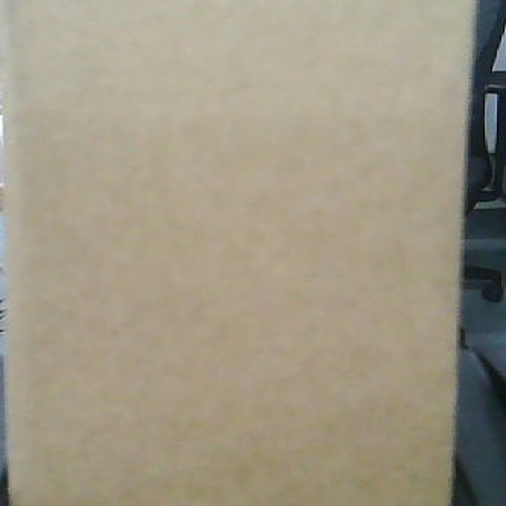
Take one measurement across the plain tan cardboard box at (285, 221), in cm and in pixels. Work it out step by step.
Physical size ≈ 4.6 cm
Edges: (6, 221), (462, 221)
Size in the image = 462 - 6 = 456 px
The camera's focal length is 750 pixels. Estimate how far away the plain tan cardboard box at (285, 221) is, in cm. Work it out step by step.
Depth = focal length × physical size / size in the image = 750 × 4.6 / 456 = 7.6 cm
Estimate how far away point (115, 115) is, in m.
0.07
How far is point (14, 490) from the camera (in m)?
0.08
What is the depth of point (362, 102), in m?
0.07
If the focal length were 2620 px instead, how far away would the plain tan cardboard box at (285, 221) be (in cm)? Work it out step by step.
Depth = focal length × physical size / size in the image = 2620 × 4.6 / 456 = 26.4 cm
